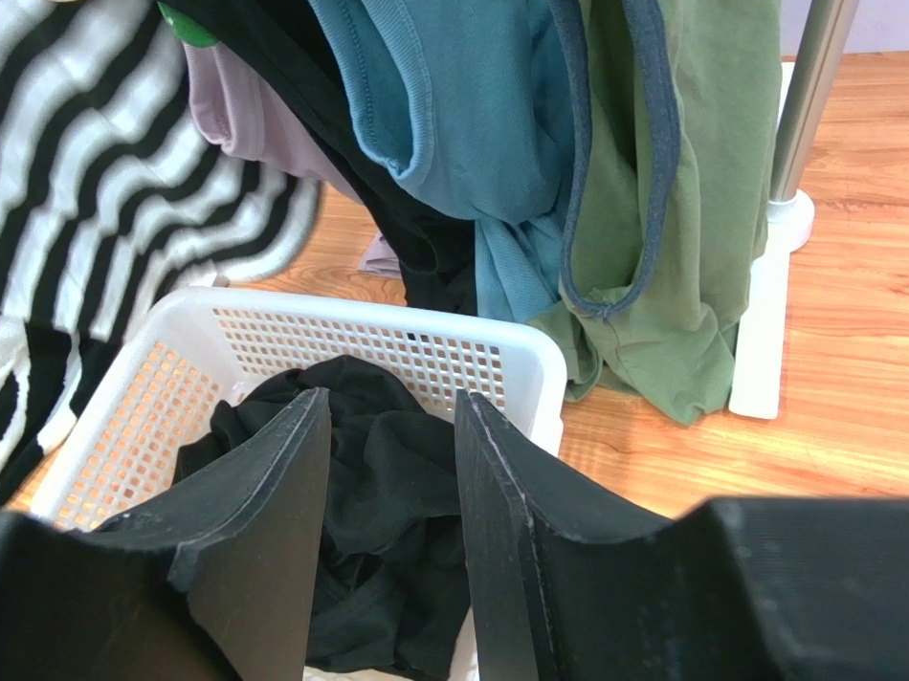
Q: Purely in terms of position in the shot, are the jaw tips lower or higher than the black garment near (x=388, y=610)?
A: higher
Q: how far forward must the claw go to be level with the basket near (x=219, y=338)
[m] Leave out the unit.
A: 0.258
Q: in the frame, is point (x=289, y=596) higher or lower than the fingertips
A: lower
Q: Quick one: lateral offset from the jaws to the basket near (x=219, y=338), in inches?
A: left by 5.9
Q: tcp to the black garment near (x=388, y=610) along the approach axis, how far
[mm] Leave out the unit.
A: 26
